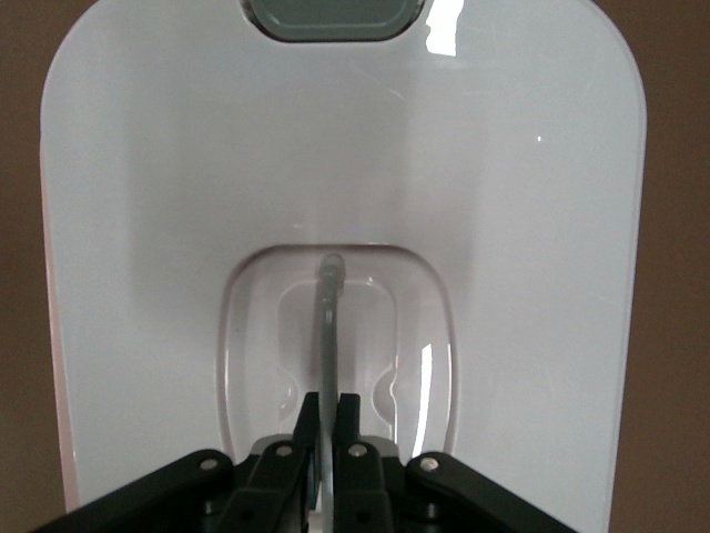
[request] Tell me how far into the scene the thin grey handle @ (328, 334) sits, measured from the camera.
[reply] 16.0 centimeters
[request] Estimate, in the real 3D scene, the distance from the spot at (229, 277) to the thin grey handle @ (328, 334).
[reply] 4.6 centimeters
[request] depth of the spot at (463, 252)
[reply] 16.2 centimeters
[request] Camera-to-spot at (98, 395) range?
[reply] 17.6 centimeters
